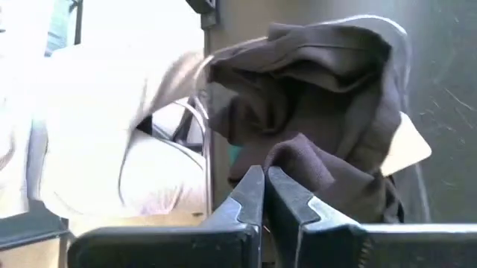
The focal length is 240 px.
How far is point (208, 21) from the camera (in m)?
0.350
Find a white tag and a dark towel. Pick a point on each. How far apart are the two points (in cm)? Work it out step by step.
White tag: at (410, 149), depth ≈ 16.9 cm
Dark towel: at (310, 115), depth ≈ 20.0 cm
Offset across the image ≈ 6.7 cm
Depth offset = 20.0 - 16.9 = 3.1 cm
Total distance = √(offset across the image² + depth offset²) = √(6.7² + 3.1²) = 7.4 cm
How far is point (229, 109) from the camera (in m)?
0.229
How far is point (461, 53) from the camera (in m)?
0.240
